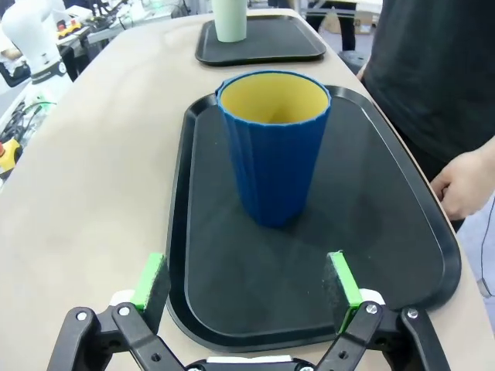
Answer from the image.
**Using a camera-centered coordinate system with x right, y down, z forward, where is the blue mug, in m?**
[0.024, -0.071, 0.243]

